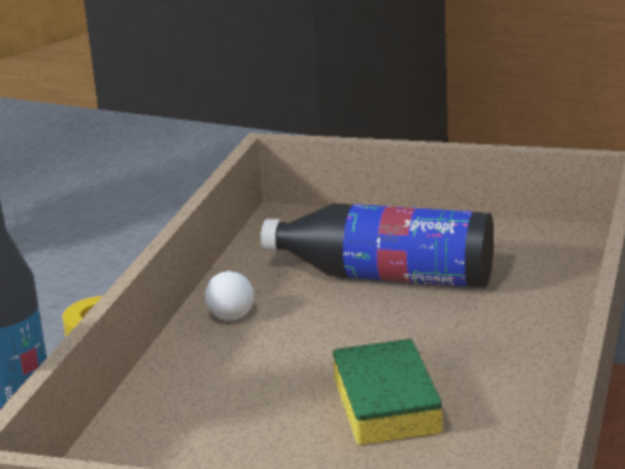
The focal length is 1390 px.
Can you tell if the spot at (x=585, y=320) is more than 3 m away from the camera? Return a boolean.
false
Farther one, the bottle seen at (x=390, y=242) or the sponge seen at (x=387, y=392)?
bottle
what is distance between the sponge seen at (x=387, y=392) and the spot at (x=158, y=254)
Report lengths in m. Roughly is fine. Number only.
0.3
